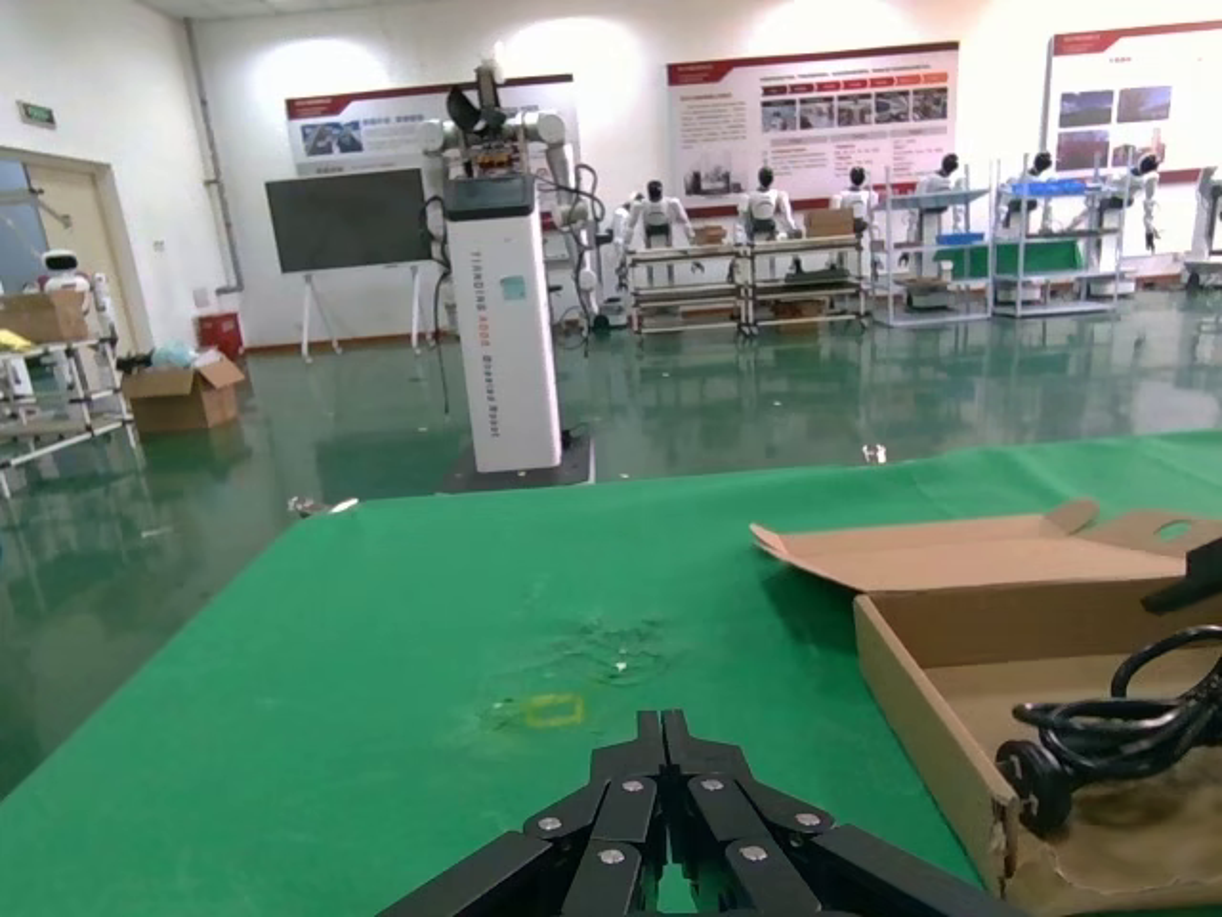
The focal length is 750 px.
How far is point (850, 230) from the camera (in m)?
5.639
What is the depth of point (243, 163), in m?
6.437
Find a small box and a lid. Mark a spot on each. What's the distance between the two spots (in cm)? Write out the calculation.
Small box: at (41, 316), depth ≈ 421.7 cm
Lid: at (1054, 545), depth ≈ 61.8 cm
Difference in the image plane ≈ 369.2 cm
Depth difference = 421.7 − 61.8 = 359.9 cm
Distance = √(difference in the image plane² + depth difference²) = √(369.2² + 359.9²) = 515.6 cm
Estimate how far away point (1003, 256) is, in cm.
559.9
